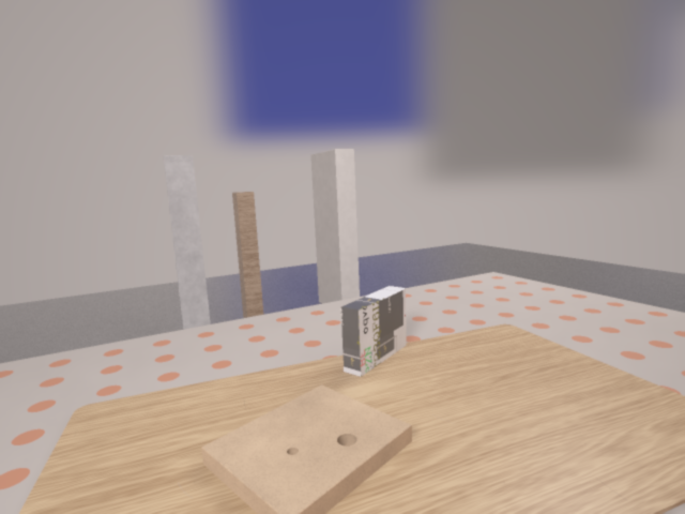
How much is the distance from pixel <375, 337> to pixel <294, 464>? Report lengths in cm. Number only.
18.0

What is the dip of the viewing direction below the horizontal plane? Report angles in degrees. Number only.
10

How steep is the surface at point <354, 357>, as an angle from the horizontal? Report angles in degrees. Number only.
90

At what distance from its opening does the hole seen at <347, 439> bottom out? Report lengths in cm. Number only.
0.9

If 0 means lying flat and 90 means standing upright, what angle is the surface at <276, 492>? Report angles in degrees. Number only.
0

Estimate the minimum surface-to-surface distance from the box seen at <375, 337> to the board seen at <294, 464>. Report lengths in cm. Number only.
5.3

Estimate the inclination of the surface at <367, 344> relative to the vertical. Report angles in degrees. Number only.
0

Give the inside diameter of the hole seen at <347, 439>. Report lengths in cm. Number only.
1.4

